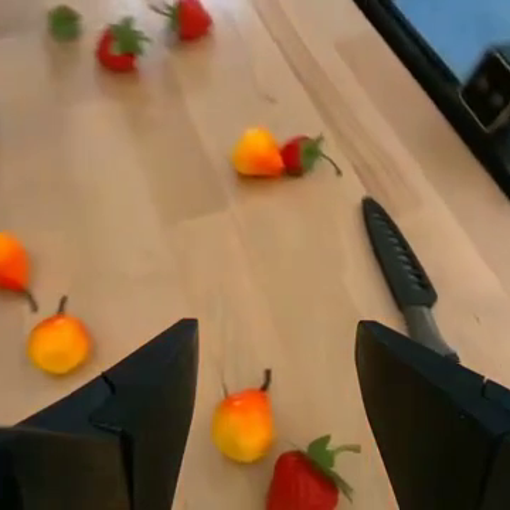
Before grasping the strawberry @ column 308, row 479, what lateral and vertical alignment move is needed (centimeters)? Roughly is fine.
Answer:
You'd go 2 cm right and 11 cm down.
What distance along the pointing axis separates the jaws from the strawberry @ column 308, row 479 (centimeters)? Roughly is fine.
Answer:
Around 7 cm forward.
